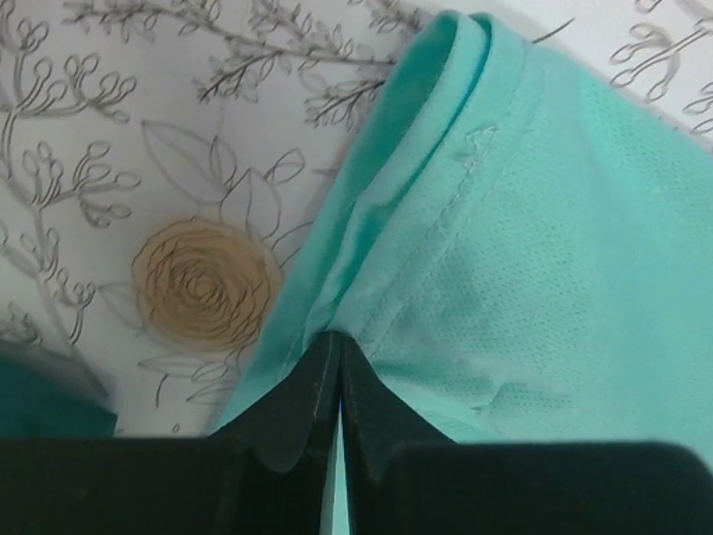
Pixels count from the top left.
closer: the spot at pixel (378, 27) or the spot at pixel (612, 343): The spot at pixel (378, 27).
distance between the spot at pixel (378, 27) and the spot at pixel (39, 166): 8.9 cm.
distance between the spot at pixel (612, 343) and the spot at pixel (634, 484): 13.3 cm.
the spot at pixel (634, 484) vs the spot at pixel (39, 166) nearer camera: The spot at pixel (634, 484).
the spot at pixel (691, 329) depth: 15.5 cm.
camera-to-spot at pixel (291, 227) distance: 14.1 cm.
